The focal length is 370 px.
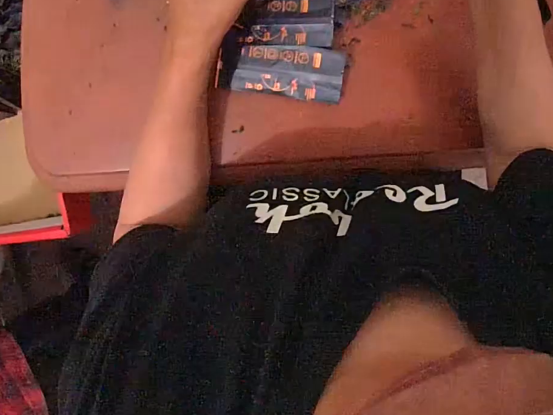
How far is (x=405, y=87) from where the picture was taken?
14.85 inches

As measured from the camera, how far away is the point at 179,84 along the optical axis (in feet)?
1.01

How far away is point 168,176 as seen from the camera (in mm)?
339

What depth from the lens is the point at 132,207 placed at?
35.4 centimetres

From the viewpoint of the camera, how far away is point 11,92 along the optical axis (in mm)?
451

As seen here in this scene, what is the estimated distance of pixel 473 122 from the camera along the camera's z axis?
0.38m

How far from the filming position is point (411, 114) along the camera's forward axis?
383 millimetres

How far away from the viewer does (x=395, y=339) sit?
18.1cm

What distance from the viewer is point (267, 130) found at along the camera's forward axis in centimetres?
38.8
